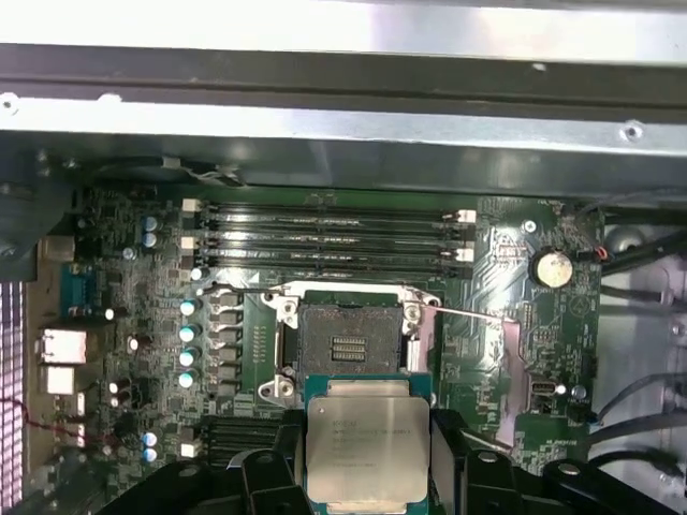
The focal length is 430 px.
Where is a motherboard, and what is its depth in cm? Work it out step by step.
Position in the image: (232, 295)
Edges: (99, 340), (595, 352)
Size in pixels = √((595 − 99)² + (352 − 340)²) = 496 px
Real size ≈ 28.6 cm
Distance from the camera = focal length × real size / size in pixels = 430 × 28.6 / 496 = 24.8 cm
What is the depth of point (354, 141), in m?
0.10
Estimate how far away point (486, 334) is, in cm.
24.6
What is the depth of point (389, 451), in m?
0.15
